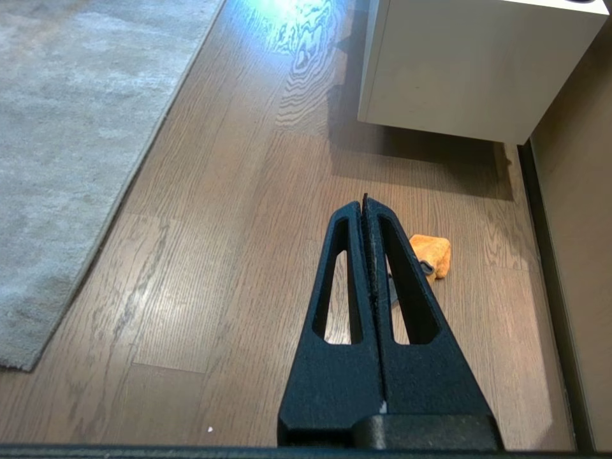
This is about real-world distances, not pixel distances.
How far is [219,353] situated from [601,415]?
636 mm

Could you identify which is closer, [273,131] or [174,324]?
[174,324]

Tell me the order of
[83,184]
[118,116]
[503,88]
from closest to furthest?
1. [503,88]
2. [83,184]
3. [118,116]

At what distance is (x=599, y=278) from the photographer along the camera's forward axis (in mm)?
663

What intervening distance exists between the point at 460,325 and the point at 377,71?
521 mm

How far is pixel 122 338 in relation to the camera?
0.73 m

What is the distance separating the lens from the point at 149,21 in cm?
124.9

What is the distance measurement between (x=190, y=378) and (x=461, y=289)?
538 millimetres

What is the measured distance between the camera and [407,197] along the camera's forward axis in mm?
932

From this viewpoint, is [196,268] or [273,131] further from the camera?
[273,131]

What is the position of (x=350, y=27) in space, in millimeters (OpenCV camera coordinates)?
(142, -656, 1306)

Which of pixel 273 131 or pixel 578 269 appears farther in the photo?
pixel 273 131

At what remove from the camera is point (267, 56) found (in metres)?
1.19

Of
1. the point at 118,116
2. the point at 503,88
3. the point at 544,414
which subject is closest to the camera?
the point at 544,414

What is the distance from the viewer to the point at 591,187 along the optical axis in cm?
71.3

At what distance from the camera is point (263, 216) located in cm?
88.3

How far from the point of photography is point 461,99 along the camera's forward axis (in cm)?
81.8

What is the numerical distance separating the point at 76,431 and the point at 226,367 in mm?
241

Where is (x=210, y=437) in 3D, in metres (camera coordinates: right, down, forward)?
(-0.152, 0.328, 0.645)

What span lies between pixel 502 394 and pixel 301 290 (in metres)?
0.41

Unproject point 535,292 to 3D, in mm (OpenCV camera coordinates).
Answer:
(474, 130, 815)

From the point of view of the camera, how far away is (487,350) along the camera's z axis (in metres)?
0.74

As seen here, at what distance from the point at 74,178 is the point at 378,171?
68.2cm
